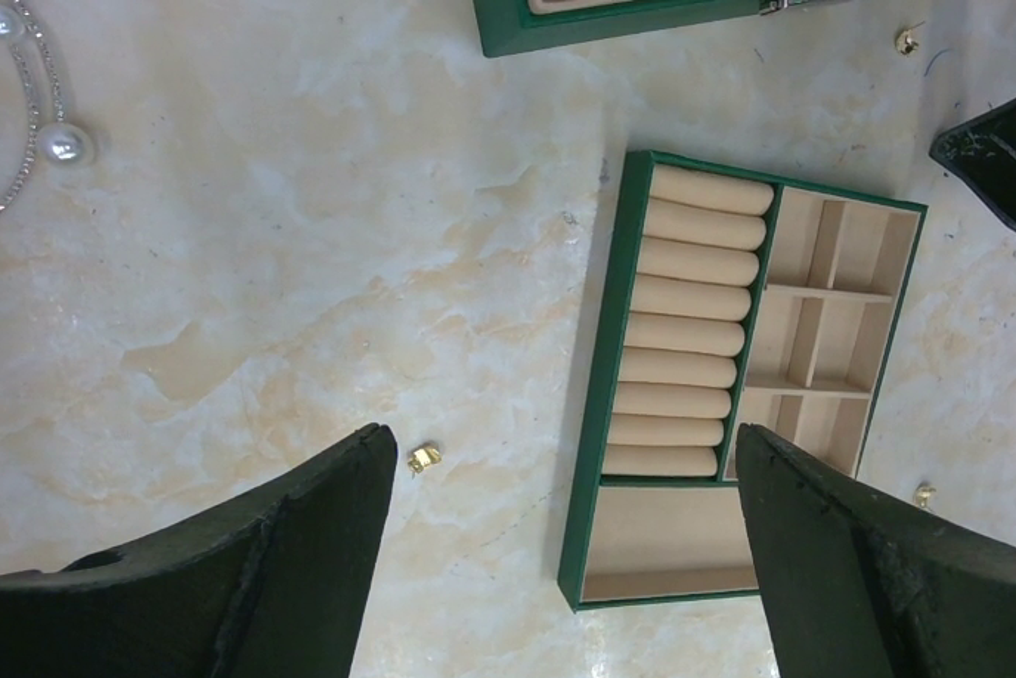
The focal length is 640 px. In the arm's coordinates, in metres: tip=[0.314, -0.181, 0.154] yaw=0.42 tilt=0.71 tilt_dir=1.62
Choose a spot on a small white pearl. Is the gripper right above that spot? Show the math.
Small white pearl: pixel (67, 146)
Where the gripper would land: (468, 333)
Gap right in the picture ~ -0.137 m
Gap up in the picture ~ 0.073 m
Picture right, in the arm's axes = (cos(yaw), sin(yaw)) = (cos(0.42), sin(0.42)) = (0.913, 0.408)
Picture up, in the arm's axes = (-sin(yaw), cos(yaw)) = (-0.408, 0.913)
Move = gap right * picture right + gap up * picture up = -0.137 * (0.913, 0.408) + 0.073 * (-0.408, 0.913) = (-0.155, 0.011) m
Goal = tip + move = (0.314, -0.181) + (-0.155, 0.011) = (0.159, -0.170) m
Length of the move = sqrt((-0.155)**2 + 0.011**2) = 0.155 m
Lined up (within 0.02 m)? 0.155 >= 0.02, so no
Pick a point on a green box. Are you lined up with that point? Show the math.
Green box: pixel (820, 325)
Where the gripper would land: (468, 333)
Gap right in the picture ~ 0.174 m
Gap up in the picture ~ -0.003 m
Picture right, in the arm's axes = (cos(yaw), sin(yaw)) = (cos(0.42), sin(0.42)) = (0.913, 0.408)
Picture up, in the arm's axes = (-sin(yaw), cos(yaw)) = (-0.408, 0.913)
Move = gap right * picture right + gap up * picture up = 0.174 * (0.913, 0.408) + (-0.003) * (-0.408, 0.913) = (0.160, 0.068) m
Goal = tip + move = (0.314, -0.181) + (0.160, 0.068) = (0.474, -0.113) m
Length of the move = sqrt(0.160**2 + 0.068**2) = 0.174 m
Lined up (within 0.02 m)? 0.174 >= 0.02, so no
